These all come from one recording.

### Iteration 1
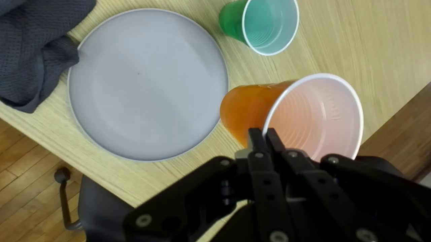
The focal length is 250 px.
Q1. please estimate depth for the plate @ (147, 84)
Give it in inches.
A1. Roughly 16.4 in


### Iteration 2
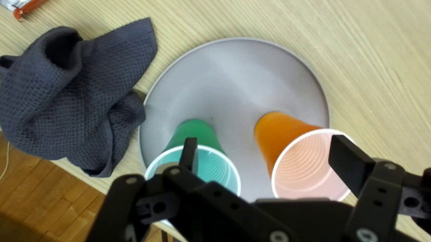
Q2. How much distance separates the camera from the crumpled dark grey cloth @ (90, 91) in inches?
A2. Roughly 10.9 in

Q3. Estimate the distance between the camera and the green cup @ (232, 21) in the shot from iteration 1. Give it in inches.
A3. Roughly 14.5 in

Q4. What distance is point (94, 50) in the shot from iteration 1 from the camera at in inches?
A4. Roughly 14.4 in

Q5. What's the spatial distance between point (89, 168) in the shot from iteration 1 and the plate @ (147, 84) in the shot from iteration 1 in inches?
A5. Roughly 7.3 in

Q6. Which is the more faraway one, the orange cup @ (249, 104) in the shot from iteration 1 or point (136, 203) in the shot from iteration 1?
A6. Point (136, 203) in the shot from iteration 1

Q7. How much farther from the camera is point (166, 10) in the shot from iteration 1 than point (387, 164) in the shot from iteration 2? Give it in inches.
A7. 10.2 in

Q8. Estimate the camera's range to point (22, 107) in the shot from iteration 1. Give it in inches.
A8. Roughly 13.7 in

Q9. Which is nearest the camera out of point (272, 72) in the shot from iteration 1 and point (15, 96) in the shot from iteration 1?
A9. Point (15, 96) in the shot from iteration 1

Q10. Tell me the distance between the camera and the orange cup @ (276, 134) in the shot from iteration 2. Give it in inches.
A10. Roughly 10.7 in

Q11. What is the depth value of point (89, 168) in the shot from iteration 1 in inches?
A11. Roughly 17.3 in

